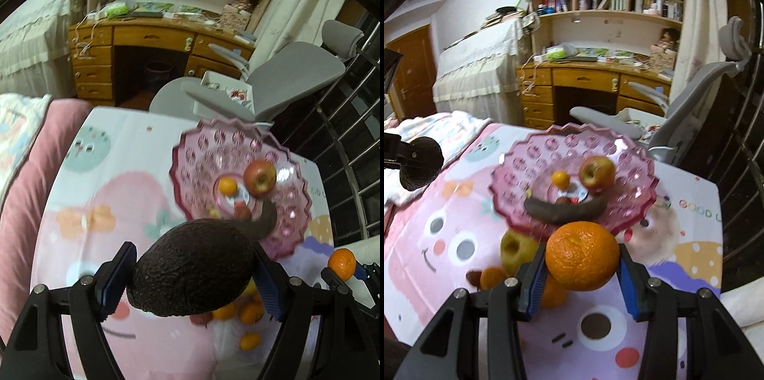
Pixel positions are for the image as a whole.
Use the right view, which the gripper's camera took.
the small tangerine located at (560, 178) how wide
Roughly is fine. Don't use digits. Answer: Four centimetres.
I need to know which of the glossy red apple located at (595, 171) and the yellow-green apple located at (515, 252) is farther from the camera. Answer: The glossy red apple.
